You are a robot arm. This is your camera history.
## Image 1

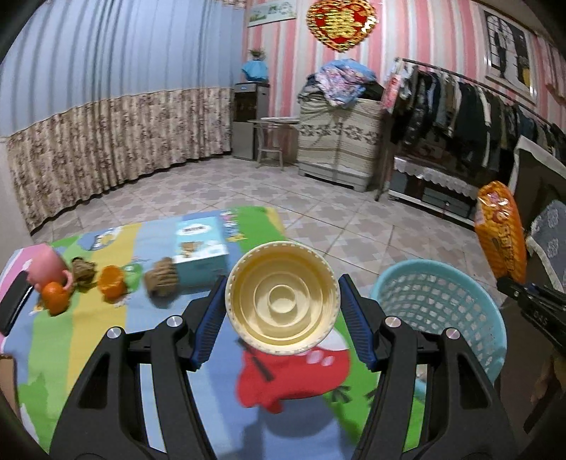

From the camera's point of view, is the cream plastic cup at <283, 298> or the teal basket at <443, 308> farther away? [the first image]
teal basket
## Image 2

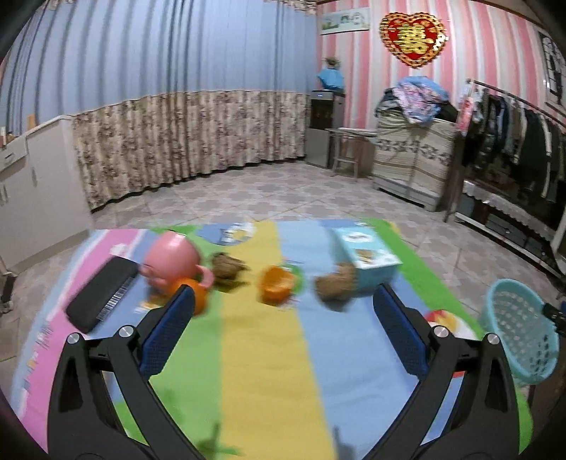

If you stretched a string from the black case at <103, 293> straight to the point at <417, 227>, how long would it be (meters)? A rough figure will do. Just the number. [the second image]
1.8
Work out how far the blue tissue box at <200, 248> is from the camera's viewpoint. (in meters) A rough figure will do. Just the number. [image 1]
0.3
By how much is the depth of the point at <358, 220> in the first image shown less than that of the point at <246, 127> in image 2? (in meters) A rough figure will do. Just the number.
0.9
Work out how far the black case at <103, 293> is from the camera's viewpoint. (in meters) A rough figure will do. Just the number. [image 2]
0.2
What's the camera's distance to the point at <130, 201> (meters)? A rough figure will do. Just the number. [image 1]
1.6
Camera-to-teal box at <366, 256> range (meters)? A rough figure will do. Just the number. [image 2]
0.3
